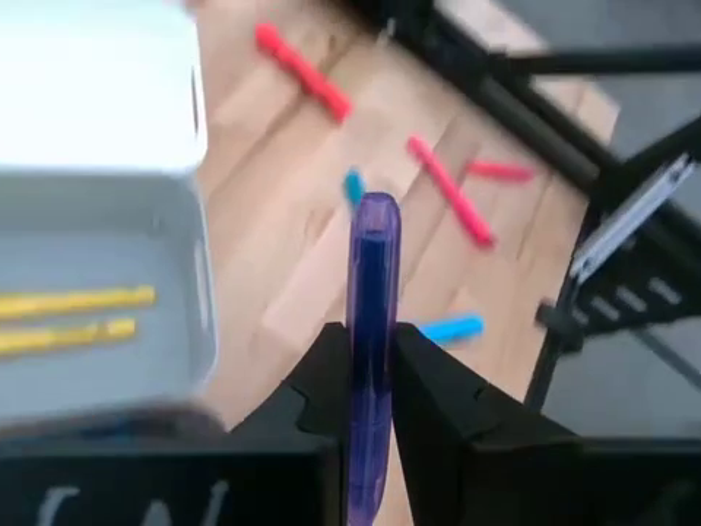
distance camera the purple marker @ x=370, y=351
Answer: I'd say 0.098 m.
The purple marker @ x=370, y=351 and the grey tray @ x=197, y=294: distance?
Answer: I'd say 0.235 m.
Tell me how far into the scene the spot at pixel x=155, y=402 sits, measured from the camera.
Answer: Somewhere near 0.261 m.
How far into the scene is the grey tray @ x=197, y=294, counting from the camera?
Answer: That's 0.308 m.
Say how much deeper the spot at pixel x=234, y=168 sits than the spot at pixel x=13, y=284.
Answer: Roughly 0.096 m farther from the camera.
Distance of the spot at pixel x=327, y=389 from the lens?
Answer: Estimated at 0.073 m.
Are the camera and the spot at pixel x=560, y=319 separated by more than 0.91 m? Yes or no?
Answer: no
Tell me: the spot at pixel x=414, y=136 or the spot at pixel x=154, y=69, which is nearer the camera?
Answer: The spot at pixel x=154, y=69 is closer.
